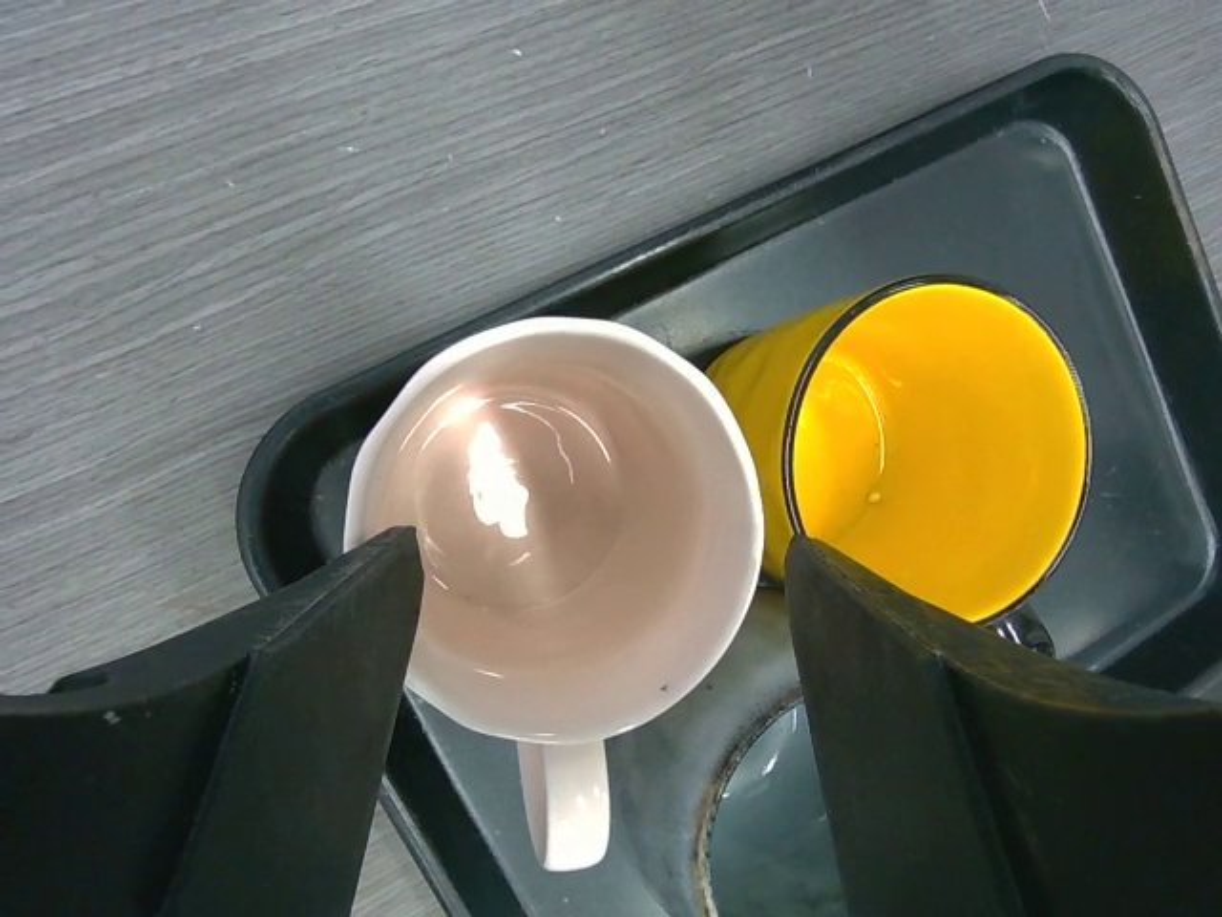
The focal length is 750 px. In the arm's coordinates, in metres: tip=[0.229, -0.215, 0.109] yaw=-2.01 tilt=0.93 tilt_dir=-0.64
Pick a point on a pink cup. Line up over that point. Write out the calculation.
Pink cup: at (564, 524)
Going straight down, the gripper lands at: (545, 526)
Gap right in the picture ~ 0.005 m
Gap up in the picture ~ 0.000 m
Picture right, in the arm's axes = (cos(yaw), sin(yaw)) = (cos(-2.01), sin(-2.01)) = (-0.425, -0.905)
Picture up, in the arm's axes = (-sin(yaw), cos(yaw)) = (0.905, -0.425)
Move = gap right * picture right + gap up * picture up = 0.005 * (-0.425, -0.905) + 0.000 * (0.905, -0.425) = (-0.002, -0.005) m
Target = tip + move = (0.229, -0.215) + (-0.002, -0.005) = (0.227, -0.220) m
Distance to move = sqrt((-0.002)**2 + (-0.005)**2) = 0.005 m
Lined up before the move (within 0.02 m)? 0.005 < 0.02, so yes
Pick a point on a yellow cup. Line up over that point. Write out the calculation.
Yellow cup: at (936, 447)
Going straight down, the gripper lands at: (545, 526)
Gap right in the picture ~ 0.125 m
Gap up in the picture ~ 0.025 m
Picture right, in the arm's axes = (cos(yaw), sin(yaw)) = (cos(-2.01), sin(-2.01)) = (-0.425, -0.905)
Picture up, in the arm's axes = (-sin(yaw), cos(yaw)) = (0.905, -0.425)
Move = gap right * picture right + gap up * picture up = 0.125 * (-0.425, -0.905) + 0.025 * (0.905, -0.425) = (-0.030, -0.124) m
Target = tip + move = (0.229, -0.215) + (-0.030, -0.124) = (0.199, -0.339) m
Distance to move = sqrt((-0.030)**2 + (-0.124)**2) = 0.128 m
Lined up before the move (within 0.02 m)? 0.128 >= 0.02, so no
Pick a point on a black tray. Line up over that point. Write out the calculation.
Black tray: at (1070, 170)
Going straight down, the gripper lands at: (545, 526)
Gap right in the picture ~ 0.210 m
Gap up in the picture ~ 0.136 m
Picture right, in the arm's axes = (cos(yaw), sin(yaw)) = (cos(-2.01), sin(-2.01)) = (-0.425, -0.905)
Picture up, in the arm's axes = (-sin(yaw), cos(yaw)) = (0.905, -0.425)
Move = gap right * picture right + gap up * picture up = 0.210 * (-0.425, -0.905) + 0.136 * (0.905, -0.425) = (0.034, -0.248) m
Target = tip + move = (0.229, -0.215) + (0.034, -0.248) = (0.263, -0.463) m
Distance to move = sqrt(0.034**2 + (-0.248)**2) = 0.250 m
Lined up before the move (within 0.02 m)? 0.250 >= 0.02, so no
